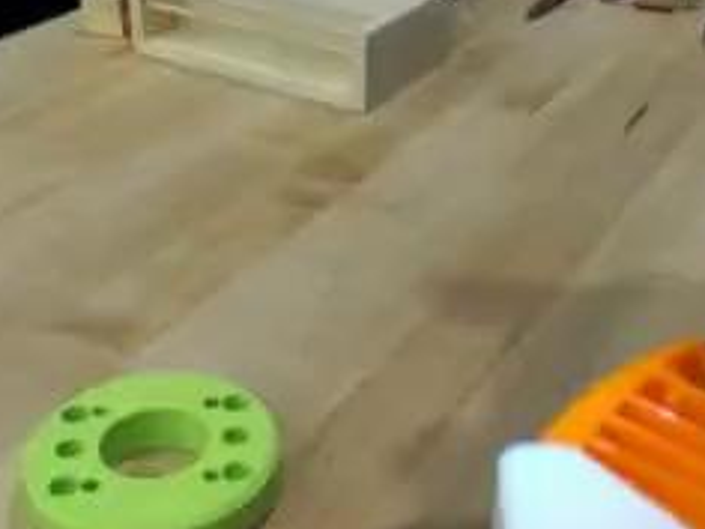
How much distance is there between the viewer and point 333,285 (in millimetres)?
519

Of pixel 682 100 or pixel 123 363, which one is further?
pixel 682 100

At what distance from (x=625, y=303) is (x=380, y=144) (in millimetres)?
201

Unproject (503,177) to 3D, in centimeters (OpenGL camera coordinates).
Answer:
(8.6, 4.9, -61.3)

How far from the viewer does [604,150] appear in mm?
645

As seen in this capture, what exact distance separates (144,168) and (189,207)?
5.2cm

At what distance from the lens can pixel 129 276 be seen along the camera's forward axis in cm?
52.3

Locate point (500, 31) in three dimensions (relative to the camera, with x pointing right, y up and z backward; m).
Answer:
(0.112, 0.174, -0.811)

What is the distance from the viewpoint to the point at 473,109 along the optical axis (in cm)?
69.3

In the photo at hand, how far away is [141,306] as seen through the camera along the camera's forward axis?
0.503 meters

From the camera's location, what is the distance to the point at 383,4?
2.308ft

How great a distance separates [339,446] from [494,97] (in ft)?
1.156

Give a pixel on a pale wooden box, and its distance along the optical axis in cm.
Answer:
(285, 19), 71.2 cm

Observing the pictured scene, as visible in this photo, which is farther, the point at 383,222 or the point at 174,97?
the point at 174,97

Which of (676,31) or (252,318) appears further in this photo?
(676,31)

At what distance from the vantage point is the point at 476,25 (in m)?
0.823

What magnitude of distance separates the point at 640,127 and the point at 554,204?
12.6 cm

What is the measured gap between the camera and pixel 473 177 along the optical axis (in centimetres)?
61.3
